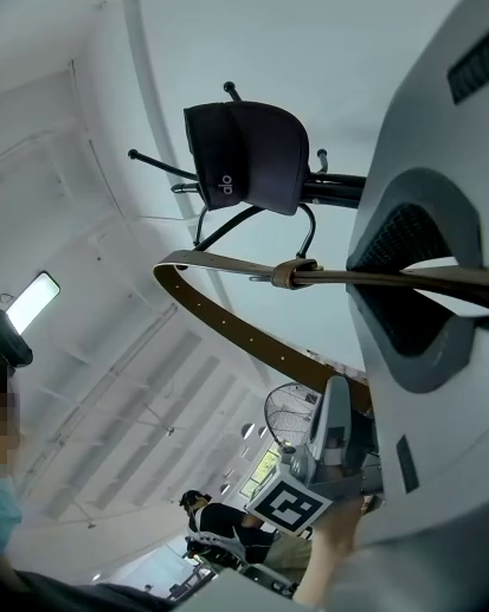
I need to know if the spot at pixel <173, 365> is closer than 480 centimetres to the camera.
Yes

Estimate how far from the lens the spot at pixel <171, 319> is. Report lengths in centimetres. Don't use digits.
Two hundred seventy-six centimetres

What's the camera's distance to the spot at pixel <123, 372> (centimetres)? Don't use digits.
Two hundred forty-two centimetres

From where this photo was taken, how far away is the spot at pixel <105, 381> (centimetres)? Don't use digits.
Two hundred twelve centimetres

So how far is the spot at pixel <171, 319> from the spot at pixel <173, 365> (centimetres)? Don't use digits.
Ninety-seven centimetres

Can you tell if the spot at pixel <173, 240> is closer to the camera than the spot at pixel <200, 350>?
Yes

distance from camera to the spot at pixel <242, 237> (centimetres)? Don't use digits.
Eighty-seven centimetres

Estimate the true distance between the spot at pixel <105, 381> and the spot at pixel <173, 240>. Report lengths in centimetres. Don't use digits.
Two hundred twenty-six centimetres

